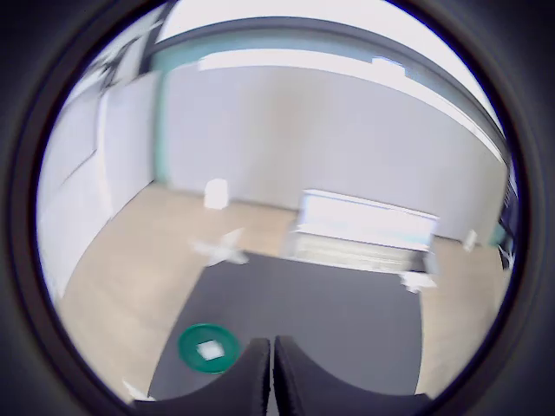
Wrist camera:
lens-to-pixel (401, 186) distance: 43.4 cm.
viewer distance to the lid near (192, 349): 26.0 cm.
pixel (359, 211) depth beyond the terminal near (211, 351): 20.3 cm.
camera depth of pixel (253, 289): 36.9 cm.
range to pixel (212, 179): 51.7 cm.
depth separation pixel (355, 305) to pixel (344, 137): 6.4 cm.
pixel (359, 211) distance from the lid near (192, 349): 39.5 cm.
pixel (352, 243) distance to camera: 49.1 cm.
